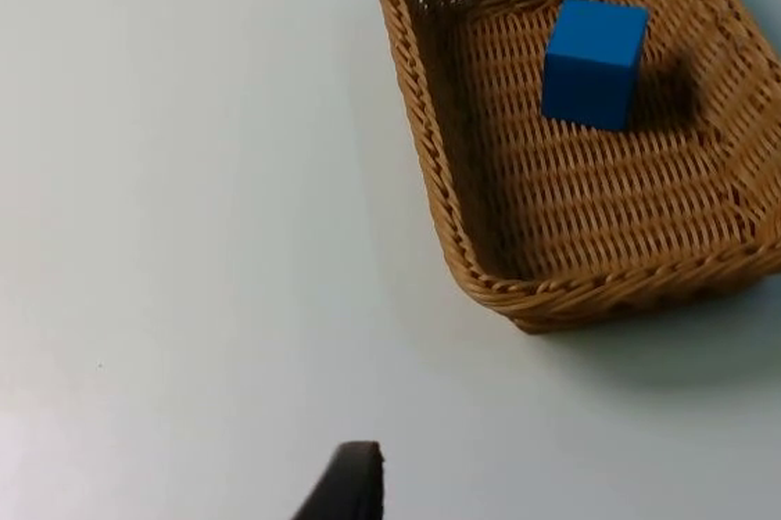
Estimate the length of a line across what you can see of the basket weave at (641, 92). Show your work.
Physical span ~ 19.7 cm
Edge pixels: (417, 149), (777, 58)
Apparent span = sqrt((777 - 417)**2 + (149 - 58)**2) = 371 px
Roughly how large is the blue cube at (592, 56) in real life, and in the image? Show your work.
Physical span ~ 6.9 cm
Edge pixels: (580, 123), (603, 2)
Apparent span = sqrt((603 - 580)**2 + (123 - 2)**2) = 123 px
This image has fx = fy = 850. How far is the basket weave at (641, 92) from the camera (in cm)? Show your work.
Distance = focal length * physical span / apparent span = 850 * 19.7 / 371 = 45.1 cm
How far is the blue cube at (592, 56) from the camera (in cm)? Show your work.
Distance = focal length * physical span / apparent span = 850 * 6.9 / 123 = 47.7 cm
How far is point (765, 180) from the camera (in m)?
0.454
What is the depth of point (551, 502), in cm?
39.1
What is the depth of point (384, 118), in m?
0.540
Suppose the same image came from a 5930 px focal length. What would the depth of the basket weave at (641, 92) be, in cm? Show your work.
Distance = focal length * physical span / apparent span = 5930 * 19.7 / 371 = 314.9 cm
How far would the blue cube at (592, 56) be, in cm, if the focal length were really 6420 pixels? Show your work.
Distance = focal length * physical span / apparent span = 6420 * 6.9 / 123 = 360.1 cm
